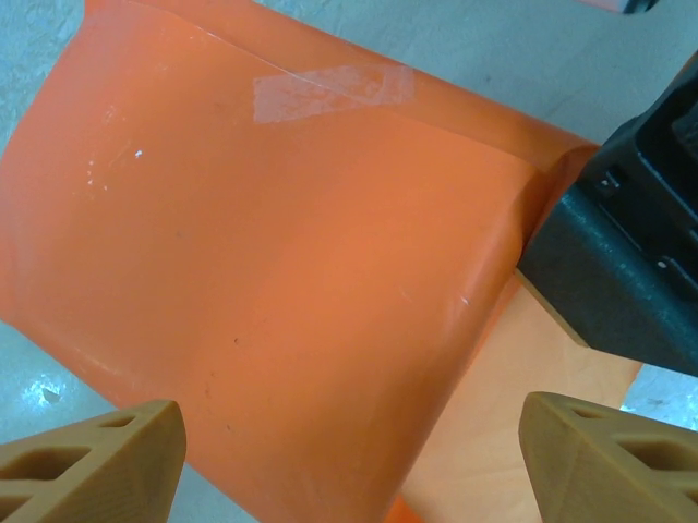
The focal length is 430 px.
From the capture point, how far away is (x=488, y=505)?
0.179 meters

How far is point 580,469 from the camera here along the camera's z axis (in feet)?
0.232

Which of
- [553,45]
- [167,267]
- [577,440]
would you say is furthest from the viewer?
[553,45]

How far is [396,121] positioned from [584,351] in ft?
0.420

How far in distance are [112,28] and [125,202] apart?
0.073 metres

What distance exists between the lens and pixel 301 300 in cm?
13.8

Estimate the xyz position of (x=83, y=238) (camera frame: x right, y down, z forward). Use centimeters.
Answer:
(-9.7, -0.8, 15.7)

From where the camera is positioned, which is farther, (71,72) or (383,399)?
(71,72)

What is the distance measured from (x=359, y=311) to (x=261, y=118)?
7.6 centimetres

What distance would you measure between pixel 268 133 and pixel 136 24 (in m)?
0.074

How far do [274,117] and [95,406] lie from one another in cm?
18.7

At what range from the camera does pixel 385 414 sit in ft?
0.414

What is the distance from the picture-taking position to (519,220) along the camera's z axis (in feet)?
0.423

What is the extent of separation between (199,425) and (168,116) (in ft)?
0.362

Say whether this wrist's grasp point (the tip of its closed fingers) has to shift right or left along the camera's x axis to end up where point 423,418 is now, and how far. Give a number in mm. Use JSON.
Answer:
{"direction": "right", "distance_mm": 23}

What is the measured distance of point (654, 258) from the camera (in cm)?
10.2

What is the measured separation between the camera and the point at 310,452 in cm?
12.9

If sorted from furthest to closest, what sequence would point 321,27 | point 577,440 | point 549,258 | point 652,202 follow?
1. point 321,27
2. point 549,258
3. point 652,202
4. point 577,440

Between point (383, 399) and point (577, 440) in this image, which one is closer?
point (577, 440)

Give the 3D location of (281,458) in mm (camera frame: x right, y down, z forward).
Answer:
(-19, 61, 130)

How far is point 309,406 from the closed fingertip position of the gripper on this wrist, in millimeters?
41

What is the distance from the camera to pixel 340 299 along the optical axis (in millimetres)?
135

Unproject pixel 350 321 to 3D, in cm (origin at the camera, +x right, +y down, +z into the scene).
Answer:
(0.2, 2.0, 13.3)

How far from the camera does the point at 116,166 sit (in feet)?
0.520

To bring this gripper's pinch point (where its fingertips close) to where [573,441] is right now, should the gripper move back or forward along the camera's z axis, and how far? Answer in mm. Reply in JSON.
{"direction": "back", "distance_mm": 21}

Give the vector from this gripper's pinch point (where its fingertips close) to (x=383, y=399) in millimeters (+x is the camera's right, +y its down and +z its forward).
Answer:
(11, 8, 33)

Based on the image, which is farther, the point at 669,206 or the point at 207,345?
the point at 207,345
